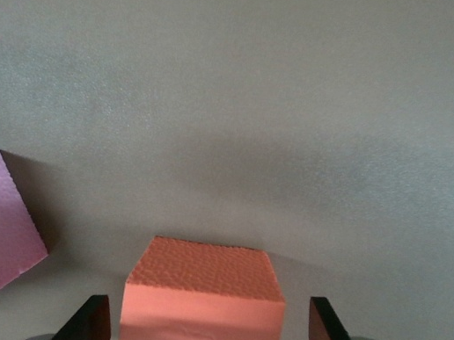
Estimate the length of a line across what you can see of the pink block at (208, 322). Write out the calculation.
Actual size ≈ 5.8 cm
Edge pixels: (122, 314), (280, 330)
Size in pixels = √((280 - 122)² + (330 - 314)²) = 159 px
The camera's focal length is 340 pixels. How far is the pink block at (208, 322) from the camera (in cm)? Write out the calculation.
Distance = focal length · actual size / size in pixels = 340 · 5.8 / 159 = 12.4 cm
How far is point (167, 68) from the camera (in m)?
0.167
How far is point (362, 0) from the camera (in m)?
0.166
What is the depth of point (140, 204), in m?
0.176
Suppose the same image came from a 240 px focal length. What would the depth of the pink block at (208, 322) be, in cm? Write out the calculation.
Distance = focal length · actual size / size in pixels = 240 · 5.8 / 159 = 8.8 cm
